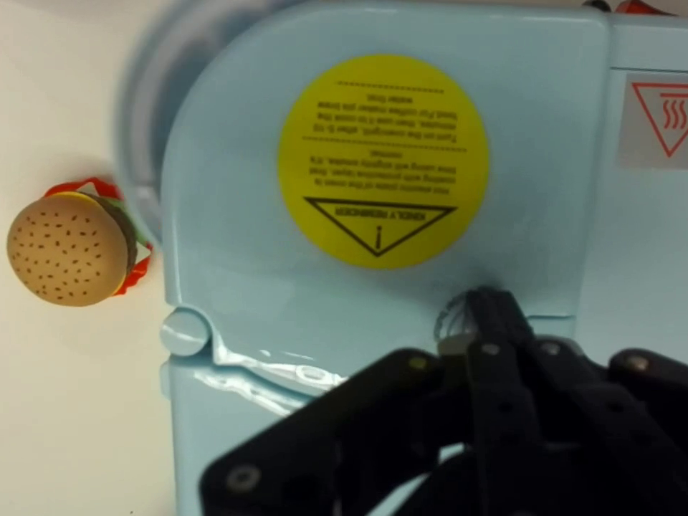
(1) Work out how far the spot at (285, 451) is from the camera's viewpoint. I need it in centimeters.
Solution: 9.4cm
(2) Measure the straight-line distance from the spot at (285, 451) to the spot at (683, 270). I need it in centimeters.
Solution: 15.4cm
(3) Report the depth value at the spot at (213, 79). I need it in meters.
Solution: 0.159m
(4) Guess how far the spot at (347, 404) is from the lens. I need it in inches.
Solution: 4.2in
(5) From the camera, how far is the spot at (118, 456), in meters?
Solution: 0.422m
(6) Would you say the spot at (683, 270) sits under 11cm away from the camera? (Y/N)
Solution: N
